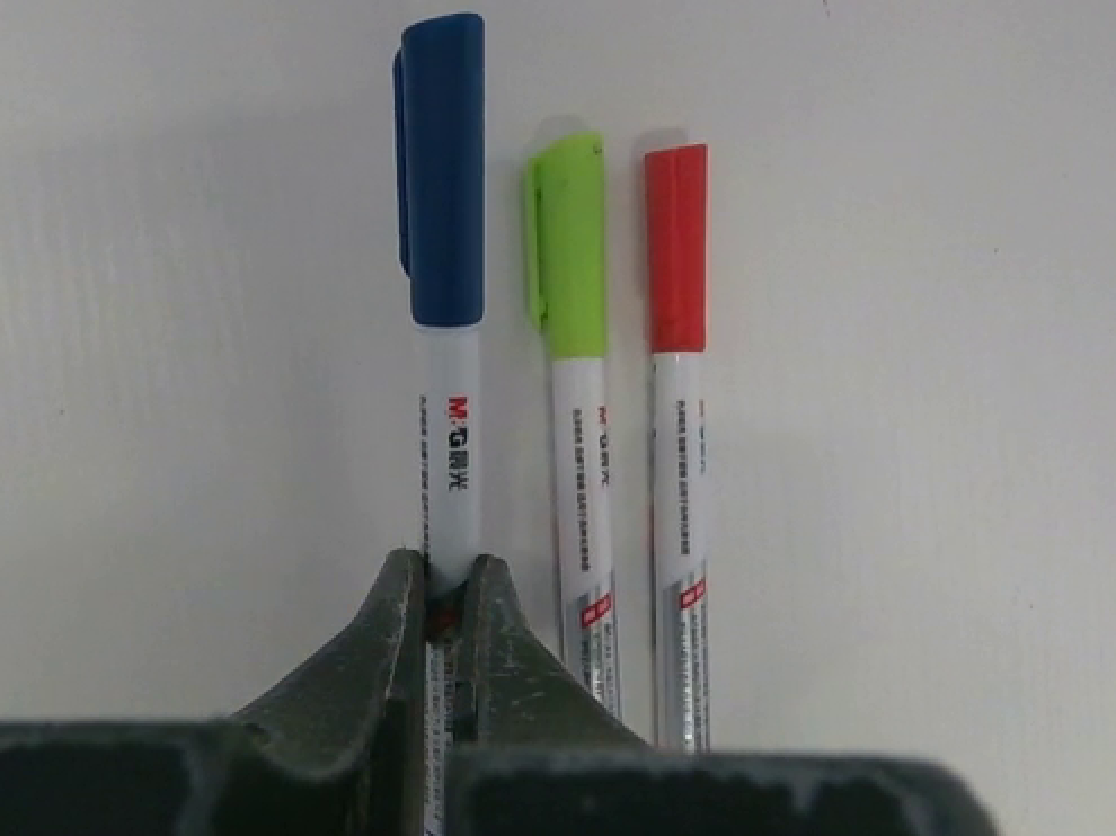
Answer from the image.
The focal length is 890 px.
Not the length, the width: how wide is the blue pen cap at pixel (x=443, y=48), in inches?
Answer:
around 0.5in
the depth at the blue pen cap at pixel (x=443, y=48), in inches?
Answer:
around 4.7in
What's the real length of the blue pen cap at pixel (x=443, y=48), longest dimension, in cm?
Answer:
around 4.2cm
